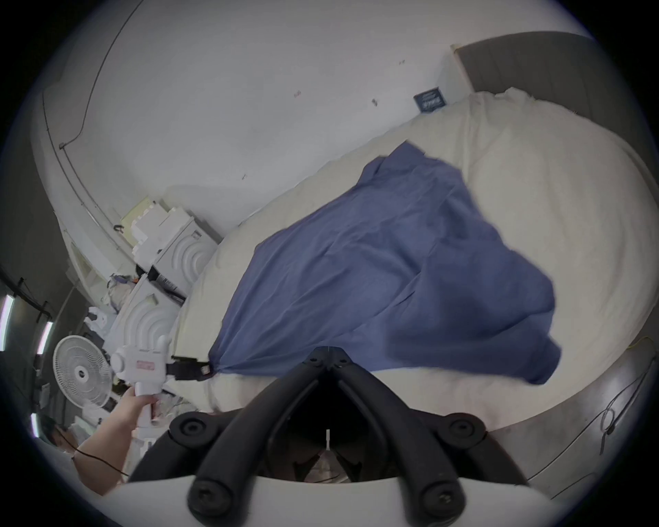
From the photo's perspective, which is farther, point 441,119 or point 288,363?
point 441,119

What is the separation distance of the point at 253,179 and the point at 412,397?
56.43 inches

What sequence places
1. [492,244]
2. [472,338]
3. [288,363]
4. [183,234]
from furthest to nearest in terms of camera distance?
[183,234] → [288,363] → [492,244] → [472,338]

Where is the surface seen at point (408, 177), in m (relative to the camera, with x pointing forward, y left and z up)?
(0.397, -0.181, 0.199)

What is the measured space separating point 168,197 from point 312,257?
1.82 meters

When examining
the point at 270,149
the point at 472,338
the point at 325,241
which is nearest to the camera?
the point at 472,338

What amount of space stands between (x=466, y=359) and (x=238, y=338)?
0.43 metres

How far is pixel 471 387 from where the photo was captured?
0.13 metres

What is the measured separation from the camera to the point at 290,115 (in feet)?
3.01

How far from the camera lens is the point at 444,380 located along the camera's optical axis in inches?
6.05

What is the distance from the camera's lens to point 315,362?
0.09 metres

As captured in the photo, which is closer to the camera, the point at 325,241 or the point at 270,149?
the point at 325,241

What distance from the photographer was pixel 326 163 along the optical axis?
102.4 centimetres

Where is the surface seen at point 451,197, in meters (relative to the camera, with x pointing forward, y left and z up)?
(0.255, -0.191, 0.104)

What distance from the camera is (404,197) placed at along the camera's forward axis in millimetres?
372

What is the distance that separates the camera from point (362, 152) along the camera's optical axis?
0.77 m

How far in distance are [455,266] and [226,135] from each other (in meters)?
1.44

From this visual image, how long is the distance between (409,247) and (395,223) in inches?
3.20

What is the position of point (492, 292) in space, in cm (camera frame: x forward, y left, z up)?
(15.5, -16.8, -2.9)

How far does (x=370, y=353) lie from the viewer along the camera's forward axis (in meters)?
0.21

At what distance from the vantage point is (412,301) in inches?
8.49

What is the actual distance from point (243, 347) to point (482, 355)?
41.0 cm

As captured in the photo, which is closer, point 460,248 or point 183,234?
point 460,248
